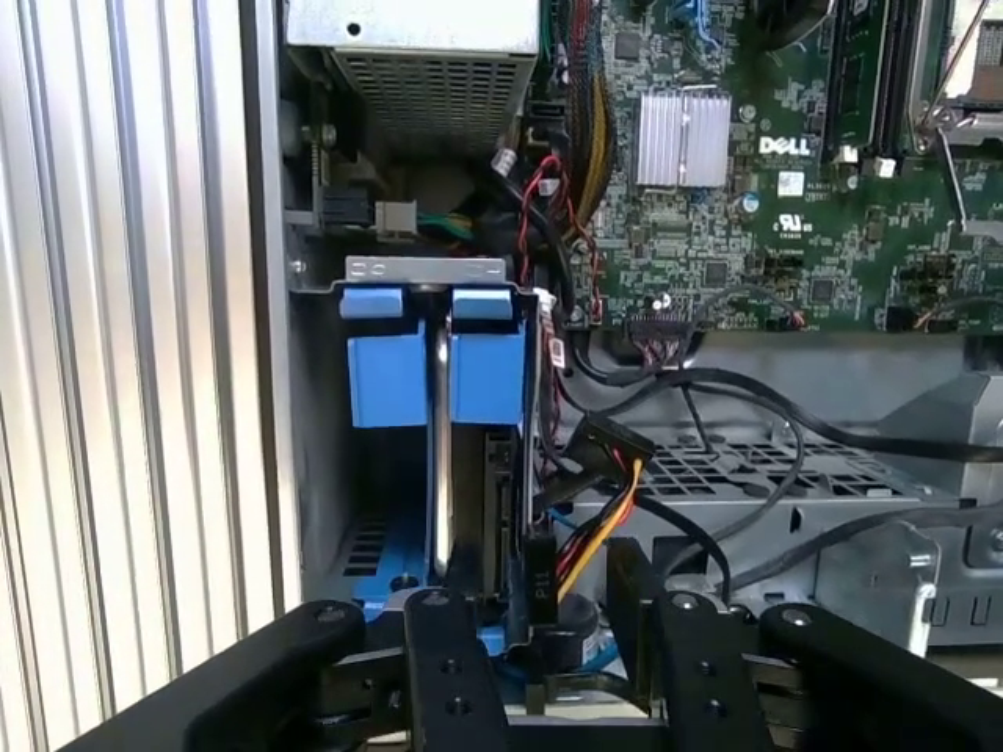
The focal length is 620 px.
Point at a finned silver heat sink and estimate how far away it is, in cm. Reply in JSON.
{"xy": [684, 138], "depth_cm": 29.7}
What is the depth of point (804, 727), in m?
0.103
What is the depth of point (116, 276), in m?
0.319
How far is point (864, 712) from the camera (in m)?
0.092
